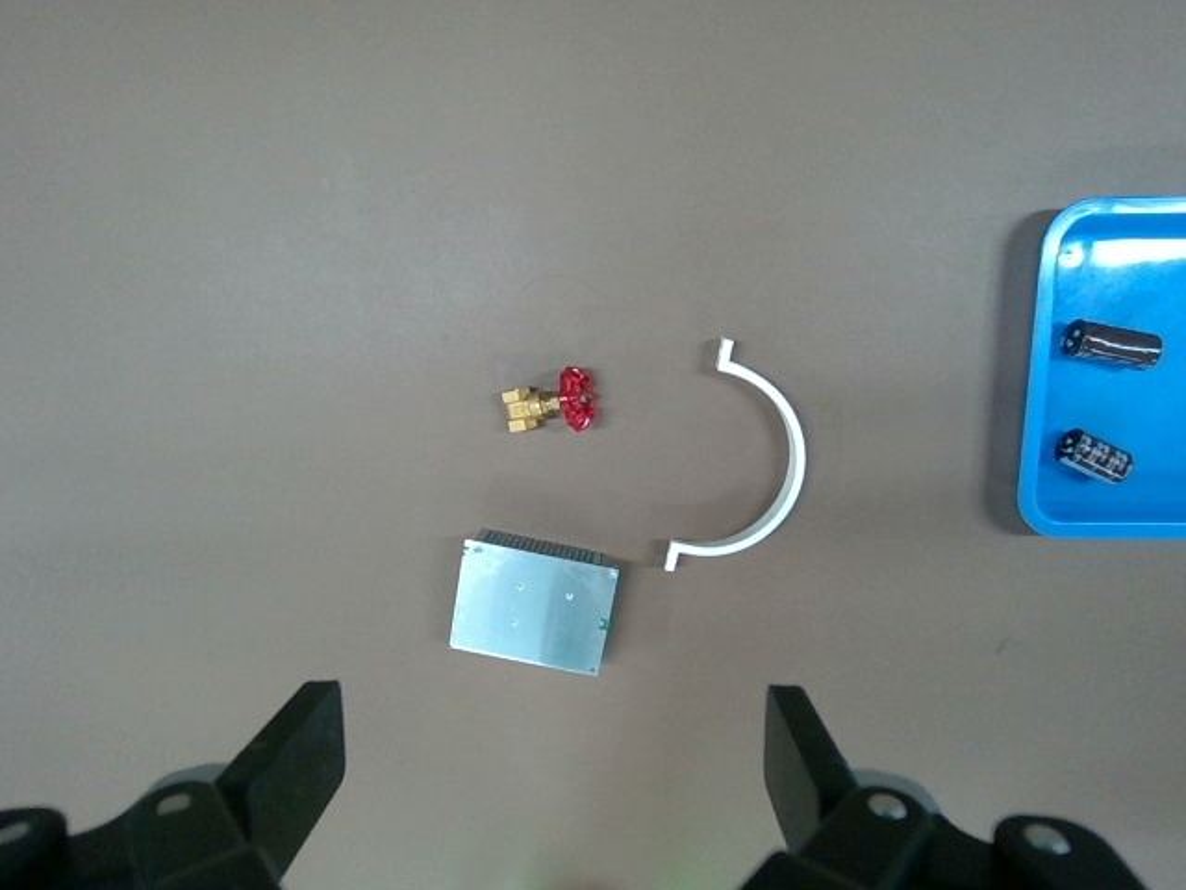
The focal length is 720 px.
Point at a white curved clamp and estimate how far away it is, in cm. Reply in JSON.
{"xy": [797, 449], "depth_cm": 58.2}
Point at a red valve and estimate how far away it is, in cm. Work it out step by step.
Position in the image: (579, 397)
Edge pixels: (569, 366), (585, 429)
Span in the image = √((585 − 569)² + (429 − 366)²) = 65 px
True span ≈ 5.1 cm
Depth = focal length × true span / span in the image = 720 × 5.1 / 65 = 56.5 cm
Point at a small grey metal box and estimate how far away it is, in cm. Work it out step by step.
Position in the image: (532, 597)
Edge pixels: (458, 586), (610, 616)
Span in the image = √((610 − 458)² + (616 − 586)²) = 155 px
True span ≈ 13.1 cm
Depth = focal length × true span / span in the image = 720 × 13.1 / 155 = 60.9 cm
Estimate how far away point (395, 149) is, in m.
0.579
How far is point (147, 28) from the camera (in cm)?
57.1
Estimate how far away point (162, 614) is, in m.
0.660
